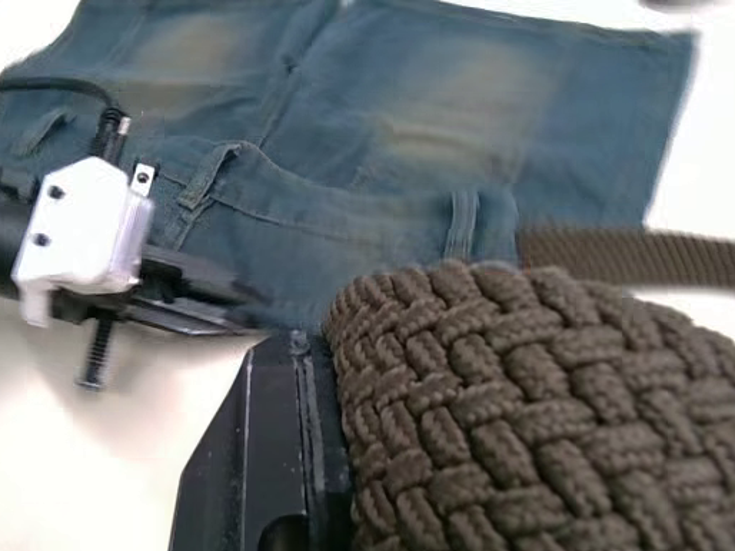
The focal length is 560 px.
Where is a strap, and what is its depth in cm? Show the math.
Pixel: (618, 256)
Endpoints: (637, 284), (640, 232)
Size in pixels = √((640 - 637)² + (284 - 232)²) = 52 px
Actual size ≈ 2.8 cm
Distance from the camera = focal length × actual size / size in pixels = 560 × 2.8 / 52 = 30.2 cm
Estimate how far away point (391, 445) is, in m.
0.061
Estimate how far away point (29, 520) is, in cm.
29.2
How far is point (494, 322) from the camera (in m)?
0.063
